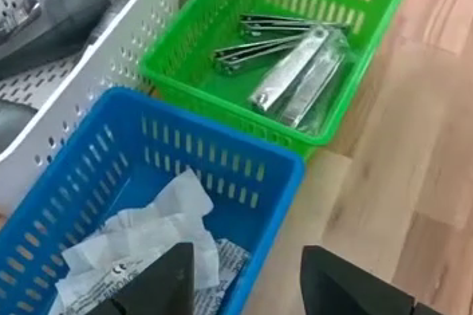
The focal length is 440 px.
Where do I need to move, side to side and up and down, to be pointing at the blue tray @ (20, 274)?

Left: 0.103 meters; down: 0.053 meters.

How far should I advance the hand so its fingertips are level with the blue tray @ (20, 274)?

0.089 meters.

